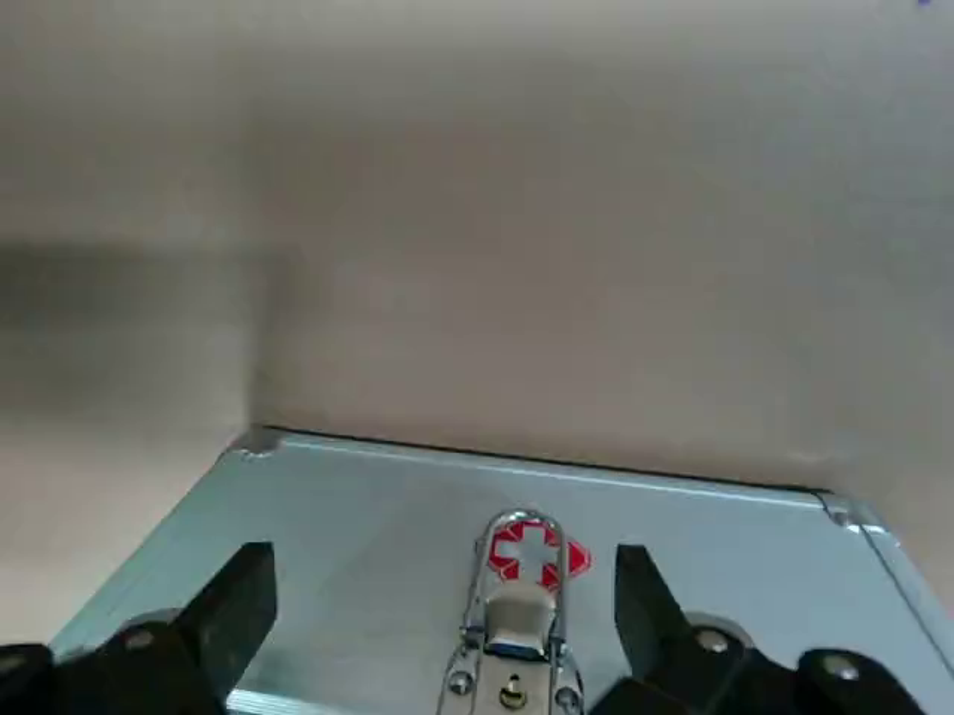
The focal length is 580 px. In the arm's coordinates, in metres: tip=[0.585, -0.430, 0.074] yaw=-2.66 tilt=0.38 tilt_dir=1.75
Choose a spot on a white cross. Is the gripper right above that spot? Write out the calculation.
White cross: at (535, 553)
Spot straight below the gripper: (484, 406)
Error right in the picture ≈ 0.023 m
Error up in the picture ≈ -0.013 m
Picture right, in the arm's axes = (cos(yaw), sin(yaw)) = (cos(-2.66), sin(-2.66)) = (-0.886, -0.463)
Picture up, in the arm's axes = (-sin(yaw), cos(yaw)) = (0.463, -0.886)
Move = error right × picture right + error up × picture up = 0.023 × (-0.886, -0.463) + (-0.013) × (0.463, -0.886) = (-0.026, 0.001) m
New position = tip + move = (0.585, -0.430) + (-0.026, 0.001) = (0.559, -0.429) m
Distance to move = √((-0.026)² + 0.001²) = 0.026 m
Lined up (within 0.02 m)? 0.026 ≥ 0.02, so no
